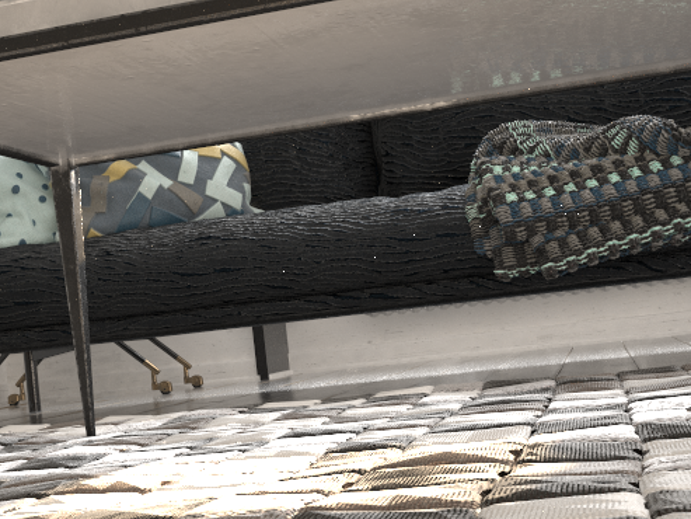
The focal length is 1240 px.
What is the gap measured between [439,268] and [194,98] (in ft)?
2.94

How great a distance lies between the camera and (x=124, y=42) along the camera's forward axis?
4.16ft

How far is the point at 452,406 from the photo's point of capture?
1695mm

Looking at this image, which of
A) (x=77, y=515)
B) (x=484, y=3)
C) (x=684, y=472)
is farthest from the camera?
(x=484, y=3)

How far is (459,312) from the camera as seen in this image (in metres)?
4.37

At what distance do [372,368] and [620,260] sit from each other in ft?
6.36

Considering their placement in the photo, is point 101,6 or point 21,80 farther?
point 21,80

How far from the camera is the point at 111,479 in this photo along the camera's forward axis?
1134 millimetres

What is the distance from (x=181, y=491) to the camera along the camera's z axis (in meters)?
1.03

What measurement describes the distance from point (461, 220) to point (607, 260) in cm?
28

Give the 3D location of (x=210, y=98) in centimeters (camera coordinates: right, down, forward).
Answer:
(-18, -21, 161)

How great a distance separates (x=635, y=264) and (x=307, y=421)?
2.81ft

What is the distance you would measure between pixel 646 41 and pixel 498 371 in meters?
1.55

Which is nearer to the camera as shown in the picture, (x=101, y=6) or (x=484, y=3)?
(x=101, y=6)

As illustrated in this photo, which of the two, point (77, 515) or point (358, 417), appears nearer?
point (77, 515)

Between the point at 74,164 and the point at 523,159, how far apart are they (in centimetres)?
97

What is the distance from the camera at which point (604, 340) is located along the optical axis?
4.24 m

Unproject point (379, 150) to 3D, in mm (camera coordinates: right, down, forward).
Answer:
(82, -269, 3092)

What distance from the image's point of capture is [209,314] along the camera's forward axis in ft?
8.16

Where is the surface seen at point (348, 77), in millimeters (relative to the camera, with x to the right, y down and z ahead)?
(3, -231, 1589)

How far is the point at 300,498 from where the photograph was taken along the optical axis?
0.87 m

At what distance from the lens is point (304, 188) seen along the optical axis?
9.96 feet

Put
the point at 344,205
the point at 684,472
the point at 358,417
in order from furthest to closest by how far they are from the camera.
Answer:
1. the point at 344,205
2. the point at 358,417
3. the point at 684,472
